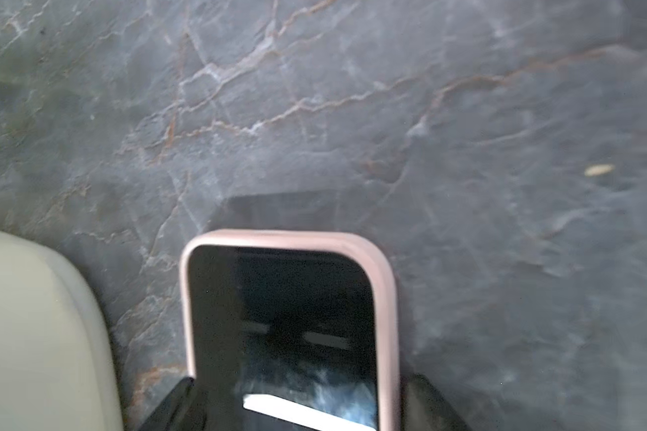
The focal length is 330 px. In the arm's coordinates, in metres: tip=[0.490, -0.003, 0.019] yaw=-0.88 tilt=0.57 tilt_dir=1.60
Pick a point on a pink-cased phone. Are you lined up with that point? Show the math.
Pink-cased phone: at (345, 244)
Where the gripper would land: (317, 378)
Gap right in the picture ≈ 0.008 m
Gap up in the picture ≈ 0.040 m
Picture right, in the arm's axes = (cos(yaw), sin(yaw)) = (cos(-0.88), sin(-0.88)) = (0.637, -0.771)
Picture up, in the arm's axes = (-sin(yaw), cos(yaw)) = (0.771, 0.637)
Move = gap right * picture right + gap up * picture up = 0.008 * (0.637, -0.771) + 0.040 * (0.771, 0.637) = (0.036, 0.019) m
Target = tip + move = (0.490, -0.003) + (0.036, 0.019) = (0.526, 0.016) m
Distance to move = sqrt(0.036^2 + 0.019^2) = 0.041 m
Lined up (within 0.02 m)? 0.041 >= 0.02, so no
